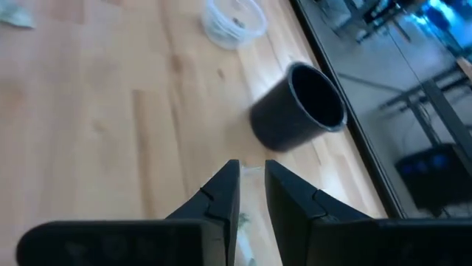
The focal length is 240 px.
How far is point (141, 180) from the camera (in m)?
0.23
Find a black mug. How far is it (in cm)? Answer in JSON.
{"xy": [299, 111], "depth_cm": 27.0}
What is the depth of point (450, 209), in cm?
217.0
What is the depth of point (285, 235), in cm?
7.9
